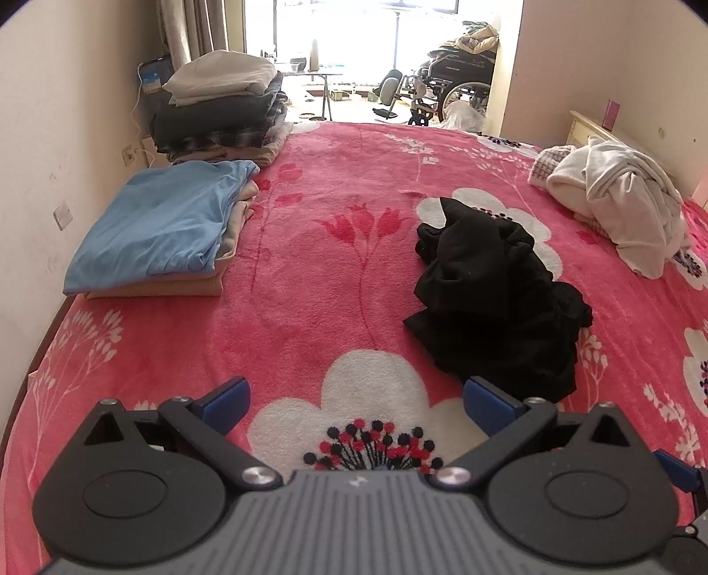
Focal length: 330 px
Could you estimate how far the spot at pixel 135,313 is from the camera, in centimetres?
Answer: Looks like 33.2 centimetres.
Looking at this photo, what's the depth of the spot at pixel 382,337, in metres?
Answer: Its depth is about 0.328 metres.
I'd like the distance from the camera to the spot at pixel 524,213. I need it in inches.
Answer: 20.5 inches from the camera.
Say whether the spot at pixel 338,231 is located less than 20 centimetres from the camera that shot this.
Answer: No.
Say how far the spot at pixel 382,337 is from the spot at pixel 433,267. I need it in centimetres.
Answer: I get 9.6 centimetres.
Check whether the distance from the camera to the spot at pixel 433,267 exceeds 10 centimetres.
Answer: Yes.
